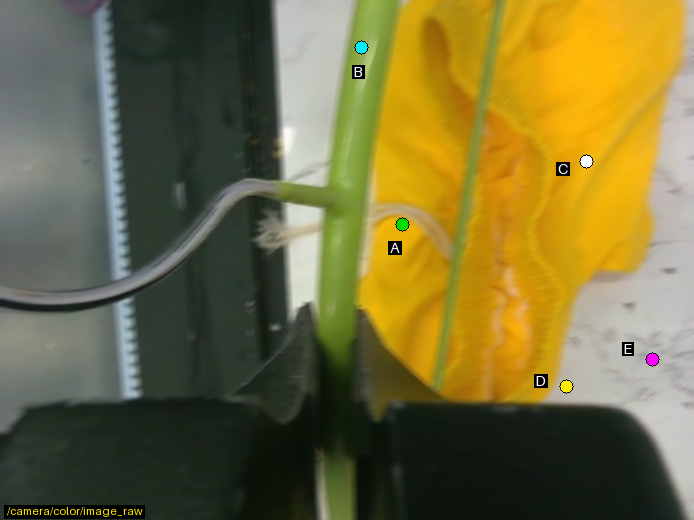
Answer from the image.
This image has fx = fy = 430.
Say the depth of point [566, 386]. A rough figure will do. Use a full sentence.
The picture puts point [566, 386] at a depth of 377 mm.
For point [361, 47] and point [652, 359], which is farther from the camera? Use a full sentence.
Comparing point [652, 359] and point [361, 47], the more distant object is point [652, 359].
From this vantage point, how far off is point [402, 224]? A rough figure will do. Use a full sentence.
The scene depth at point [402, 224] is 338 mm.
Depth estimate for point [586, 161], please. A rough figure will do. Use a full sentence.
The scene depth at point [586, 161] is 320 mm.
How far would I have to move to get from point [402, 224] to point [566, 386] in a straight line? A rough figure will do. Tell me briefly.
Straight-line distance, point [402, 224] to point [566, 386]: 211 mm.
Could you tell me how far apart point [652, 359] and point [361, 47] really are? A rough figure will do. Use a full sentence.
Between point [652, 359] and point [361, 47], the distance is 409 mm.
